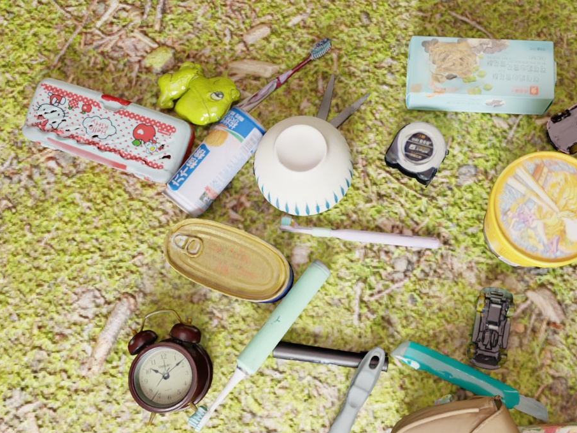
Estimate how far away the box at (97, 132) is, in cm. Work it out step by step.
Edges: (29, 104), (187, 157)
True size ≈ 20.1 cm
Size in the image = √((187 - 29)² + (157 - 104)²) = 167 px
Focal length ≈ 580 px
Depth = focal length × true size / size in the image = 580 × 20.1 / 167 = 69.8 cm
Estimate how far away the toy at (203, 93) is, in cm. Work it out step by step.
Edges: (159, 77), (230, 108)
True size ≈ 9.4 cm
Size in the image = √((230 - 159)² + (108 - 77)²) = 77 px
Depth = focal length × true size / size in the image = 580 × 9.4 / 77 = 70.8 cm
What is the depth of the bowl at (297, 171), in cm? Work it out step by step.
Edges: (253, 168), (353, 168)
True size ≈ 11.4 cm
Size in the image = 353 - 253 = 100 px
Depth = focal length × true size / size in the image = 580 × 11.4 / 100 = 66.1 cm
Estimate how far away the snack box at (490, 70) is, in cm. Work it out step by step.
Edges: (407, 72), (556, 79)
True size ≈ 18.1 cm
Size in the image = √((556 - 407)² + (79 - 72)²) = 149 px
Depth = focal length × true size / size in the image = 580 × 18.1 / 149 = 70.5 cm
